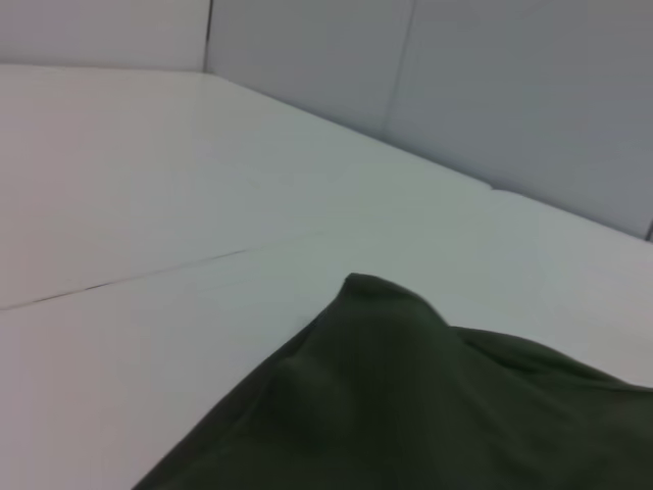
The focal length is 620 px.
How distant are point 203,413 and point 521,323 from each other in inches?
10.36

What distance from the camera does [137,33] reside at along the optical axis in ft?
3.288

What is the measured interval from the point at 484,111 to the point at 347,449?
64.8 cm

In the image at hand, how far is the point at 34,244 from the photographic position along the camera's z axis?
423 millimetres

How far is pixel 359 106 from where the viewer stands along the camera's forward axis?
0.956m

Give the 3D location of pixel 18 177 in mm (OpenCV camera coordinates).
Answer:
(-251, -60, 523)

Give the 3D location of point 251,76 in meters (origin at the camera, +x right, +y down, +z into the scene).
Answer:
(-0.117, -0.299, 1.073)

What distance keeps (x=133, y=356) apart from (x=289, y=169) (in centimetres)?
40.2

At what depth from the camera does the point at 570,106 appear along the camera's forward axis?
76.6 cm

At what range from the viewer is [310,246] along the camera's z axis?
20.27 inches

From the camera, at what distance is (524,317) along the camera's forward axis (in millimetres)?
474

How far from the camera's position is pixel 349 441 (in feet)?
0.953

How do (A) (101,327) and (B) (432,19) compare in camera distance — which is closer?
(A) (101,327)

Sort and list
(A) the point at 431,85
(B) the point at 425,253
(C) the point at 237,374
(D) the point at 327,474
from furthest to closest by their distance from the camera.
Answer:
(A) the point at 431,85 > (B) the point at 425,253 > (C) the point at 237,374 > (D) the point at 327,474

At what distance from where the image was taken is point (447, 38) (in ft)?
2.776

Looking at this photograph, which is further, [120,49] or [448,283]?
[120,49]

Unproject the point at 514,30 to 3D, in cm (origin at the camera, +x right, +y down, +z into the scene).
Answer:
(24.5, -27.6, 78.9)

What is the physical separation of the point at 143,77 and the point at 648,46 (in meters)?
0.707

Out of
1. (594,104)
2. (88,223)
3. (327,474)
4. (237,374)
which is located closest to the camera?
(327,474)

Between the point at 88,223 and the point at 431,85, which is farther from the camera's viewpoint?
the point at 431,85

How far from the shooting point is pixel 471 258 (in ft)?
1.861

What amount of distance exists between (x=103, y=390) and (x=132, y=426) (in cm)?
2.9

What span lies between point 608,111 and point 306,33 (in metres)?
0.471
